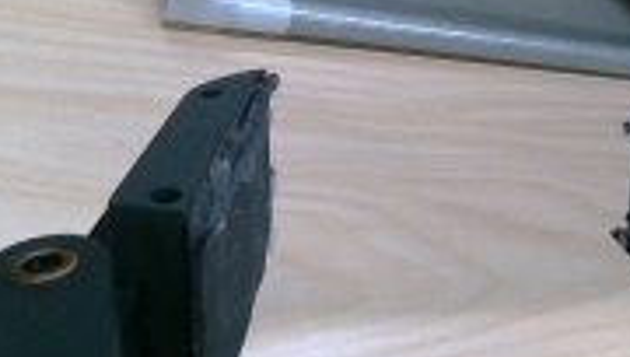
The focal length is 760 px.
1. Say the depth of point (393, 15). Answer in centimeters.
23.3
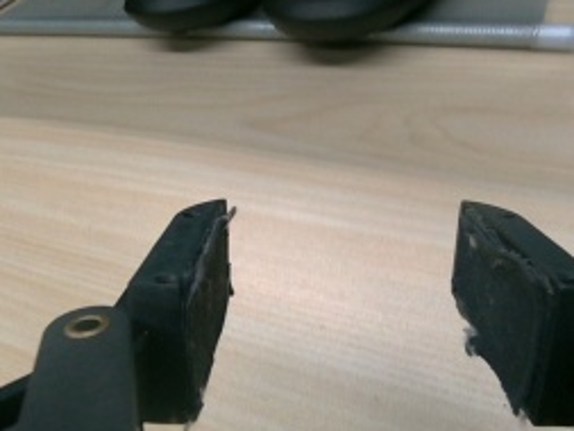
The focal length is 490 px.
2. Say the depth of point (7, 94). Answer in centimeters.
32.3
